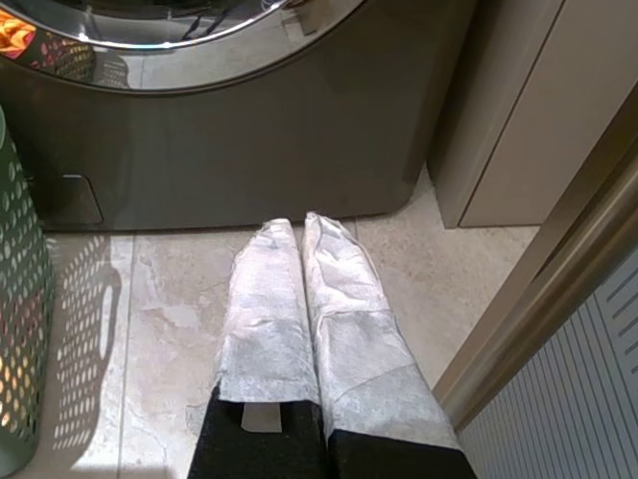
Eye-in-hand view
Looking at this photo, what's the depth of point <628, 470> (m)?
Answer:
Somewhere near 0.431 m.
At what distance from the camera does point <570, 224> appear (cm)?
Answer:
Looks like 37.5 cm.
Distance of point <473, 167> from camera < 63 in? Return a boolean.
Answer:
true
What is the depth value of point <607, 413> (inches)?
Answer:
About 17.5 in.
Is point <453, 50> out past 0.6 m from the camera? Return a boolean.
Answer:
true
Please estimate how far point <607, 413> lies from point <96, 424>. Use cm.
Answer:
My estimate is 59.0 cm.
